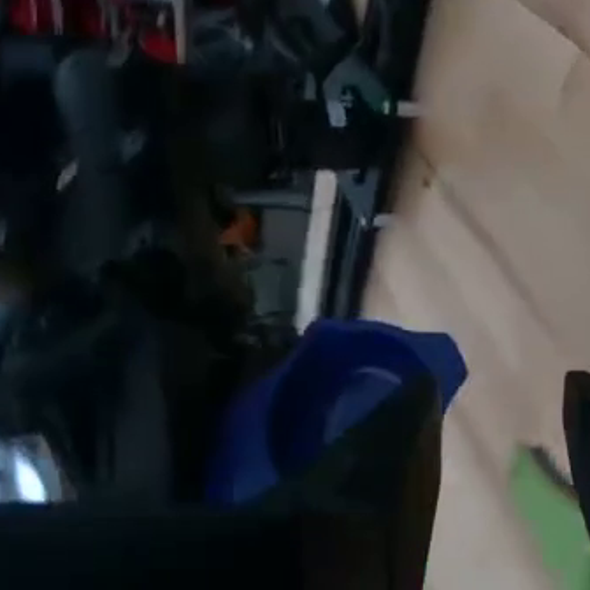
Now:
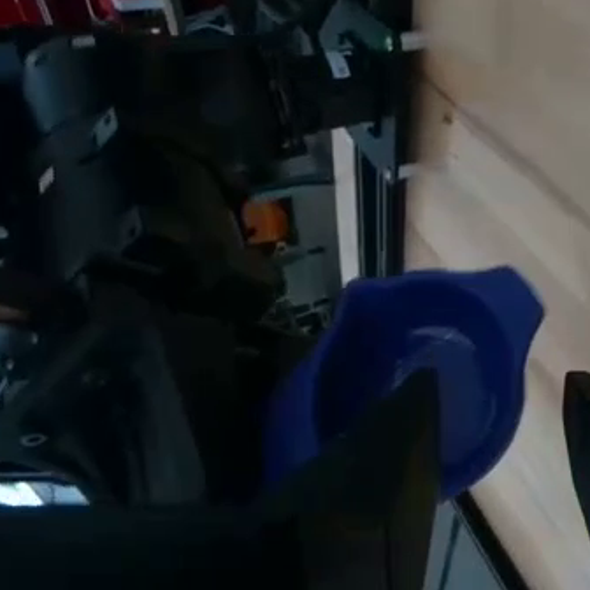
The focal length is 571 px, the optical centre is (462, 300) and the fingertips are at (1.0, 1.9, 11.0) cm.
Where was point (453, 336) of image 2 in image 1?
[392, 377]
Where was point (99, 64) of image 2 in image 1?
[128, 83]
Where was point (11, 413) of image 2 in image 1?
[12, 381]
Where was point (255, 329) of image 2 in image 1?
[231, 343]
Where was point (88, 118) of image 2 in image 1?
[114, 132]
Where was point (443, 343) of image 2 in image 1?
[382, 381]
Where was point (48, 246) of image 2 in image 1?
[59, 236]
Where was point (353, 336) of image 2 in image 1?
[310, 364]
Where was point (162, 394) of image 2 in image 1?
[144, 387]
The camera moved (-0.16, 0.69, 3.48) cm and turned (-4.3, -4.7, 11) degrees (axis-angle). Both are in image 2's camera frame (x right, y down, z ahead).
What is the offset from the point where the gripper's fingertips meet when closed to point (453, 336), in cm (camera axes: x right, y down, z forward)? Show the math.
Same point in image 1: (392, 377)
Lens distortion: small
Corrected for the turn = (392, 377) rotated by (4.3, 4.7, -11) degrees = (451, 341)
Disparity in y = 341 - 336 = 5 px, too small to triangulate
Depth ≈ 14.0 cm
Right of the camera = (x - centre x) × depth / focal length = (453 - 462) × 14.0 / 571 = -0.2 cm
Down from the camera = (y - centre y) × depth / focal length = (336 - 300) × 14.0 / 571 = 0.9 cm
From the fingertips = (right, down, depth) - fingertips = (-0.2, 0.9, 14.0) - (1.0, 1.9, 11.0) = (-1.2, -1.0, 3.0) cm
Is that point where the fingertips would close? no
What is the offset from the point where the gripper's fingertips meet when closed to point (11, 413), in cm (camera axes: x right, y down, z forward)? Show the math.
Same point in image 1: (12, 381)
Lens distortion: small
Corrected for the turn = (12, 381) rotated by (4.3, 4.7, -11) degrees = (106, 409)
Disparity in x = 106 - 11 = 95 px
Pixels from centre = 106 - 462 = -356 px
Depth = (focal length × move right - pixels from centre × move ahead) / disparity = (571 × (-0.16) - (-356) × 3.48) / 95 = (-91.36 - (-1238.88)) / 95 = 1147.52 / 95 = 12.1 cm
Right of the camera = (x - centre x) × depth / focal length = (11 - 462) × 12.1 / 571 = -9.6 cm
Down from the camera = (y - centre y) × depth / focal length = (413 - 300) × 12.1 / 571 = 2.4 cm
From the fingertips = (right, down, depth) - fingertips = (-9.6, 2.4, 12.1) - (1.0, 1.9, 11.0) = (-10.6, 0.5, 1.1) cm
Is that point where the fingertips would close? no
